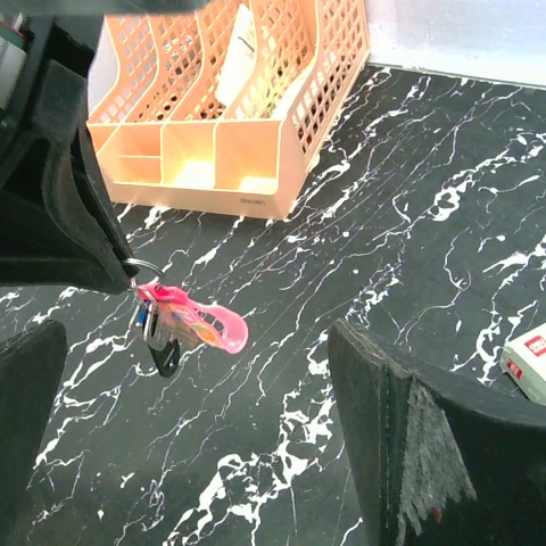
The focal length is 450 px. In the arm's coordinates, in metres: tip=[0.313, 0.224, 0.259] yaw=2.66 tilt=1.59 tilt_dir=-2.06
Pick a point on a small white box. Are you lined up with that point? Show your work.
Small white box: at (544, 358)
Spot straight below the gripper: (196, 327)
Error right in the image ≈ 0.156 m
Error up in the image ≈ 0.060 m (as if seen from straight overhead; perspective puts the point's pixel below the landing spot)
Image right, in the arm's axes = (cos(yaw), sin(yaw)) = (cos(2.66), sin(2.66)) = (-0.886, 0.463)
Image up, in the arm's axes = (-sin(yaw), cos(yaw)) = (-0.463, -0.886)
Move = error right · image right + error up · image up = 0.156 · (-0.886, 0.463) + 0.060 · (-0.463, -0.886) = (-0.166, 0.019) m
Target = tip + move = (0.313, 0.224) + (-0.166, 0.019) = (0.147, 0.243) m
Distance to move = √((-0.166)² + 0.019²) = 0.167 m
Lined up (within 0.02 m)? 0.167 ≥ 0.02, so no
